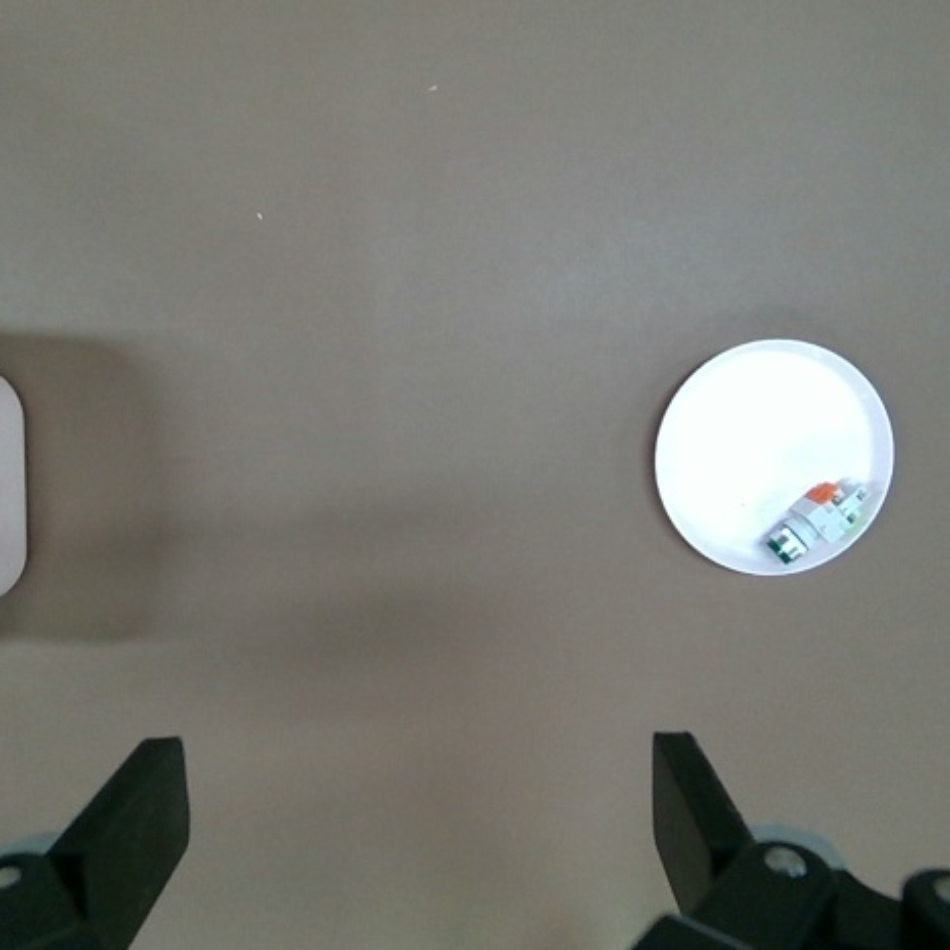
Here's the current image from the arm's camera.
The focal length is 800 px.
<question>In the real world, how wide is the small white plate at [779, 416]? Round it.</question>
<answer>roughly 18 centimeters</answer>
